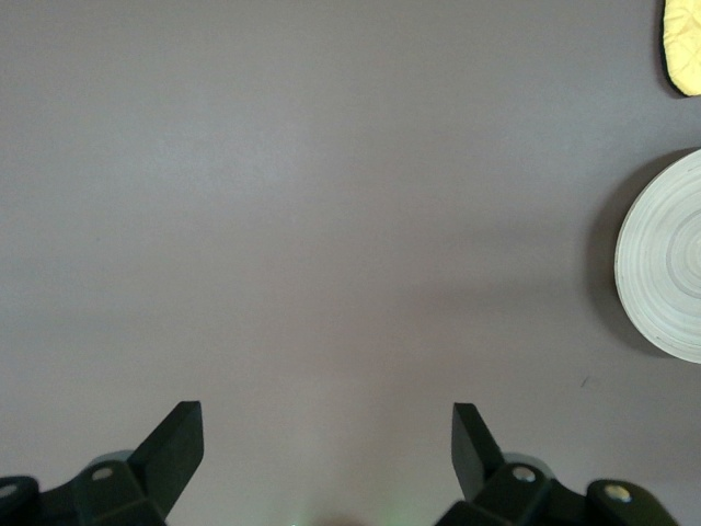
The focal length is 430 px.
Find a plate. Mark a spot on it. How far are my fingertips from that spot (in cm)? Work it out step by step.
Where the fingertips would meet: at (327, 428), depth: about 16.4 cm
Plate: at (658, 247), depth: about 57.6 cm
Forward = object depth - fingertip depth = 57.6 - 16.4 = 41.2 cm
Right of the fingertips: about 42.8 cm
Down from the fingertips: about -9.0 cm
Straight-line distance = sqrt(forward^2 + right^2 + down^2) = sqrt(41.2^2 + 42.8^2 + (-9.0)^2) = 60.1 cm
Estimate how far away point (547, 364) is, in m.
0.633
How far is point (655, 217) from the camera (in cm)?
56.4
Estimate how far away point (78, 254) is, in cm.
62.0
